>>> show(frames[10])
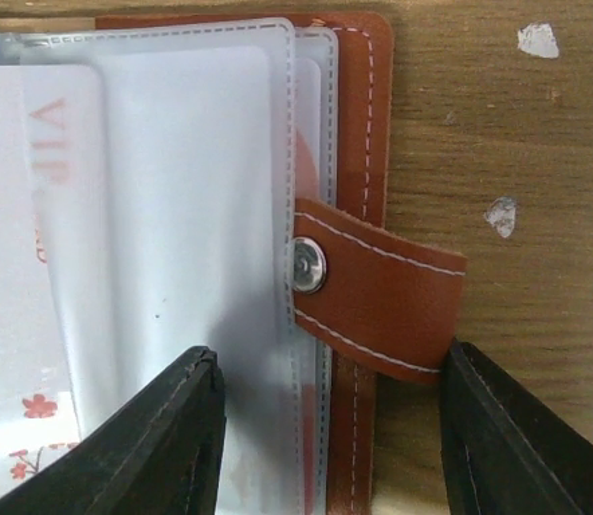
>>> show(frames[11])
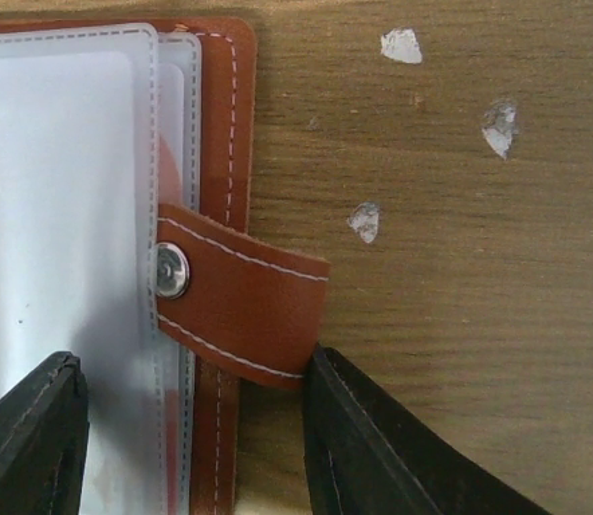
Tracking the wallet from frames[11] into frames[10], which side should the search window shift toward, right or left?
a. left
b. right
b. right
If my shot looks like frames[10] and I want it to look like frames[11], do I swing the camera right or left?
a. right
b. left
a. right
